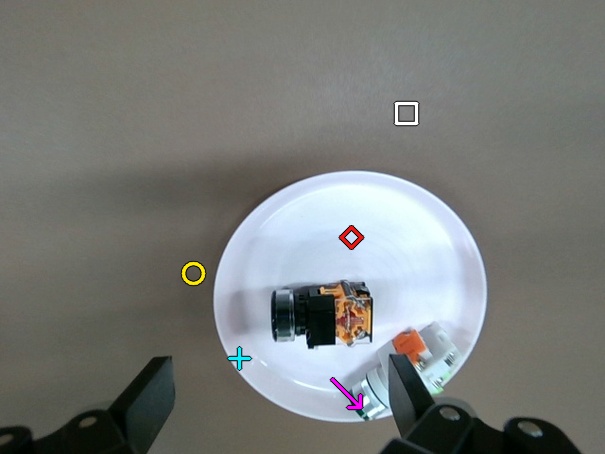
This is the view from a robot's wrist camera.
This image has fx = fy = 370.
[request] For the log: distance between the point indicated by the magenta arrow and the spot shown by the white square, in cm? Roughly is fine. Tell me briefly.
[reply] Best guess: 20 centimeters.
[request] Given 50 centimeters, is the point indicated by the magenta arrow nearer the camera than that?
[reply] yep
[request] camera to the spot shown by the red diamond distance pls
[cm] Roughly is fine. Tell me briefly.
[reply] Around 25 centimeters.
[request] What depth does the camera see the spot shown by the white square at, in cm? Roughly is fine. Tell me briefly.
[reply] 24 centimeters, roughly.
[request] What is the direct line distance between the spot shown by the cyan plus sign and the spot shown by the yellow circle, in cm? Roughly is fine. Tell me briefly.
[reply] Just about 7 centimeters.
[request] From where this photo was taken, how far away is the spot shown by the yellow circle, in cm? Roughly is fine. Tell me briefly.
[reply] I'd say 26 centimeters.
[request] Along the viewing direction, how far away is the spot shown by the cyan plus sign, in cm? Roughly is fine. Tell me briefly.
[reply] Looks like 26 centimeters.
